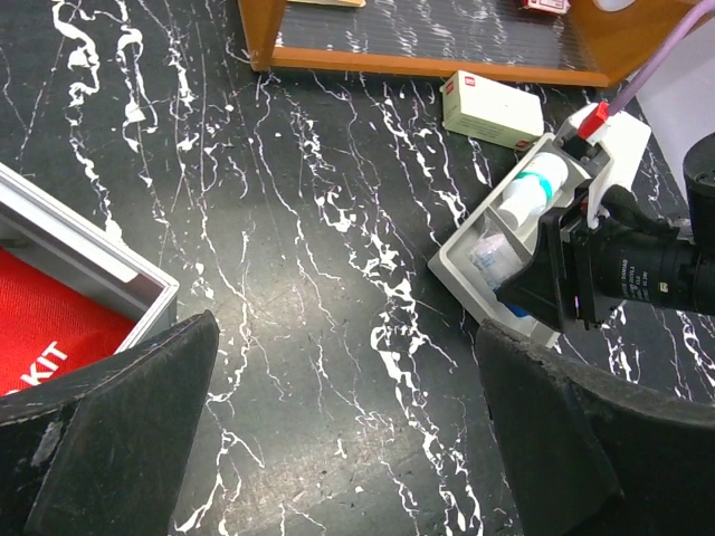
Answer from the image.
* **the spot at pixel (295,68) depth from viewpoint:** 43 cm
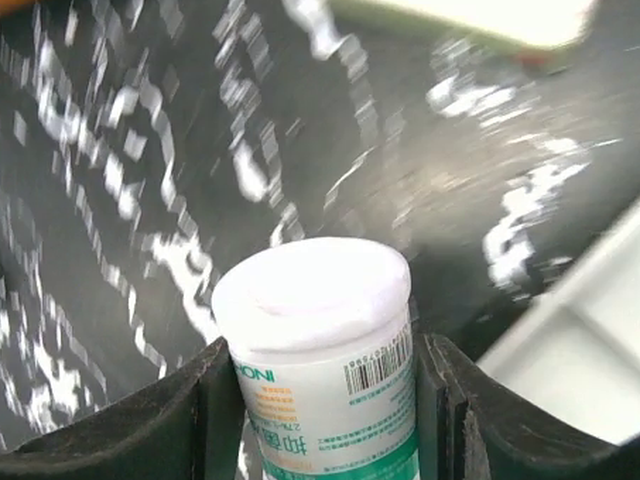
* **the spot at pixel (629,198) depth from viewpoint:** 22 cm
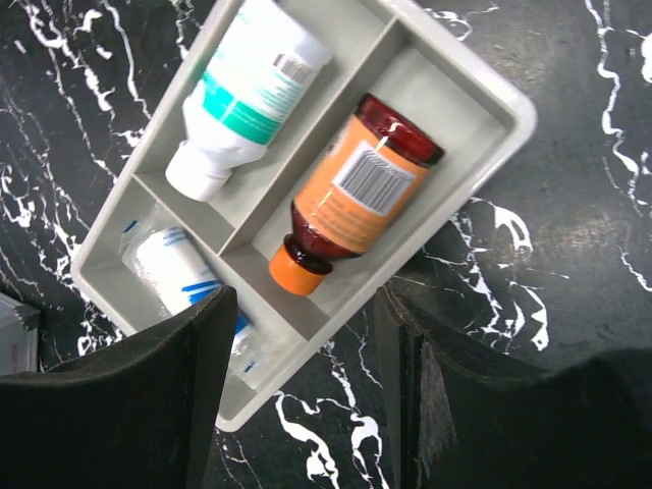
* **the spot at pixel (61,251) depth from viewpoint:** 29 cm
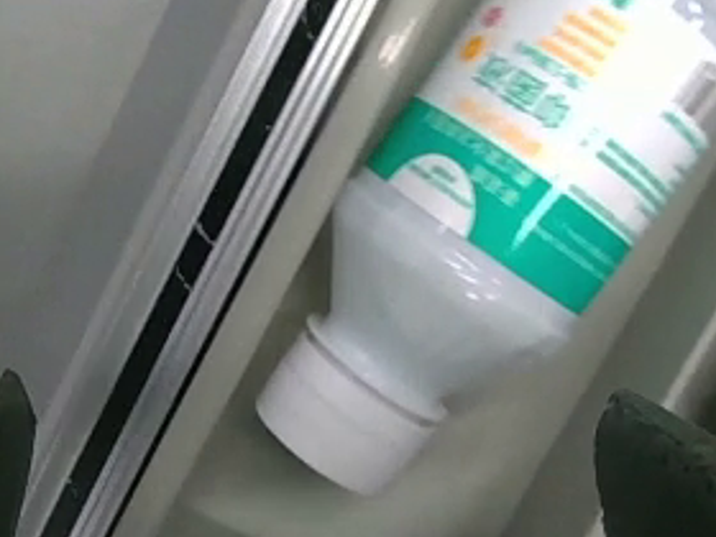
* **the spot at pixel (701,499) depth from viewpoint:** 11 cm
